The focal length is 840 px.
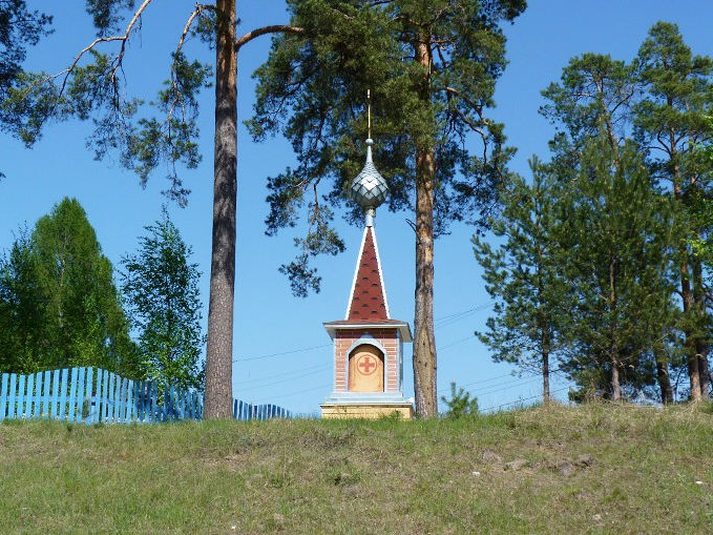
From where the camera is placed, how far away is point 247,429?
1202 cm

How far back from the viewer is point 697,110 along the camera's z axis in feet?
82.7

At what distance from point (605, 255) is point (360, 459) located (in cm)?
1184

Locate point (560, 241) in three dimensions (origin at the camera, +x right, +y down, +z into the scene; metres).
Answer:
(5.06, -0.65, 20.94)

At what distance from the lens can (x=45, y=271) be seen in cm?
2928

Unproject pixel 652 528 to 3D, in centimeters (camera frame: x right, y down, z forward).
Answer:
(297, 261, 845)

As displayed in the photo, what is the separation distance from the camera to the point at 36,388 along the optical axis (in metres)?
14.6

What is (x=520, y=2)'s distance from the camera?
19.3m

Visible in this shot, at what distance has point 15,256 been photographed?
88.4 ft

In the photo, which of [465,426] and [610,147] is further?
[610,147]

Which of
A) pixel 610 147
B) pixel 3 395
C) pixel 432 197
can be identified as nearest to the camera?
pixel 3 395

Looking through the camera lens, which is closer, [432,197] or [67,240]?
[432,197]

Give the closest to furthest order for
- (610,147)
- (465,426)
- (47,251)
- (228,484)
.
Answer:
(228,484) → (465,426) → (610,147) → (47,251)

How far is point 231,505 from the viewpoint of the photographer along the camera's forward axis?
920 cm

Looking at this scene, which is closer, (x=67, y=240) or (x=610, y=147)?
(x=610, y=147)

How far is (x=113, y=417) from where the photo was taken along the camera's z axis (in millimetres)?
14812

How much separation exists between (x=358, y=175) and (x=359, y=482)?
340 inches

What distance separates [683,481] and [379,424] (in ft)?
14.9

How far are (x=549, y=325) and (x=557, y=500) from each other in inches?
502

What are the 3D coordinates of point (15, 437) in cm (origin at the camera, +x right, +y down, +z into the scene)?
(-498, 248, 1225)

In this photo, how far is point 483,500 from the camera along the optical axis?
30.1 ft

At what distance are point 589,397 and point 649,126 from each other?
14330 millimetres

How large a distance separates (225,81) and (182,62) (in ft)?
4.74
